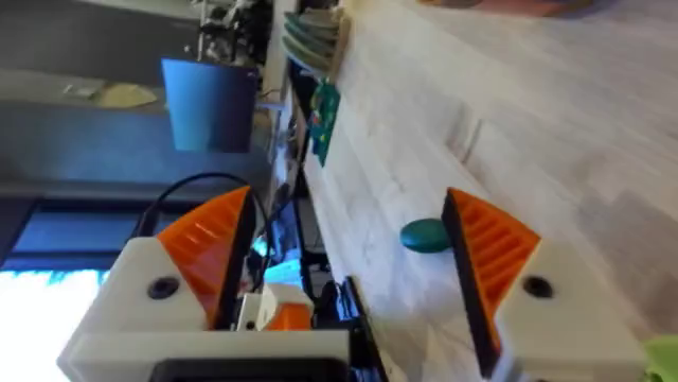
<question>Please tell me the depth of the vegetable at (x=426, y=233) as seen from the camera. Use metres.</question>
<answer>0.373 m.</answer>
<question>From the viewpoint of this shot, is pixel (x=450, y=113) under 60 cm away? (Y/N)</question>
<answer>Y.</answer>
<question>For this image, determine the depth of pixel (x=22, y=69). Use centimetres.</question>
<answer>236.6 cm.</answer>
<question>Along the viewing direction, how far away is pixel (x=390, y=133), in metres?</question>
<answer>0.548 m.</answer>
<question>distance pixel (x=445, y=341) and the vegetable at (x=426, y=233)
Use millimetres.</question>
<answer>108 mm.</answer>
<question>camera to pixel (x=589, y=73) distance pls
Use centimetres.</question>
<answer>24.8 cm.</answer>
